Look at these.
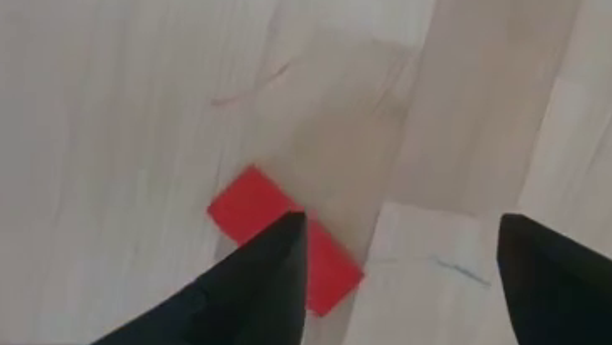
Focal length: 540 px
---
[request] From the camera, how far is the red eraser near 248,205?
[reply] 16.4 cm
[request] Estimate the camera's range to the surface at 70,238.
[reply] 16.1 cm
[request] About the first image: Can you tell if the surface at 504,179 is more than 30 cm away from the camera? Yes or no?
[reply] no
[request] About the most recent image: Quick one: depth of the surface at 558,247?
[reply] 8.9 cm
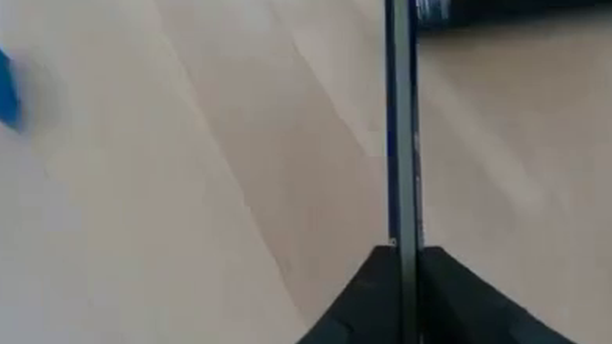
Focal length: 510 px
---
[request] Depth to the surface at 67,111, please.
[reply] 23.9 cm
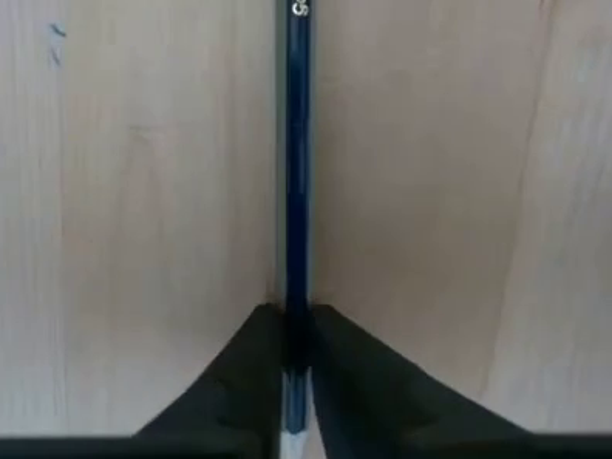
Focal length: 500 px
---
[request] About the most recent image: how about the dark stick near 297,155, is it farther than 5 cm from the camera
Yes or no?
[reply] yes
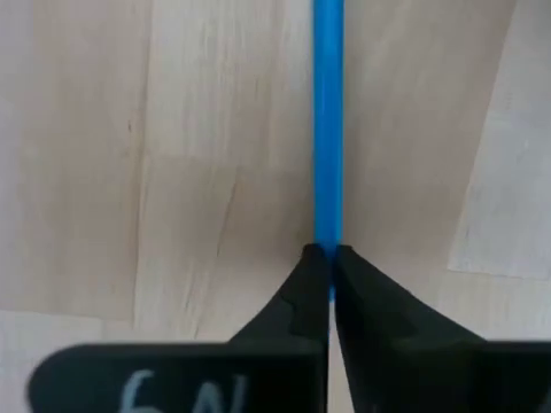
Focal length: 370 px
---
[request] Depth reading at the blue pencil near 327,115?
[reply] 8.5 cm
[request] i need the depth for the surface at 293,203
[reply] 9.3 cm
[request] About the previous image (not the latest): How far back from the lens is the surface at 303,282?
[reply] 9.8 cm
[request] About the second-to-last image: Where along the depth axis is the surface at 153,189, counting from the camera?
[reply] 9.2 cm
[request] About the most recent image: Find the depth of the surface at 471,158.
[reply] 9.0 cm
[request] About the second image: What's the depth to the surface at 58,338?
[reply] 18.9 cm
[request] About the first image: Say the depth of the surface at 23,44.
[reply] 14.8 cm
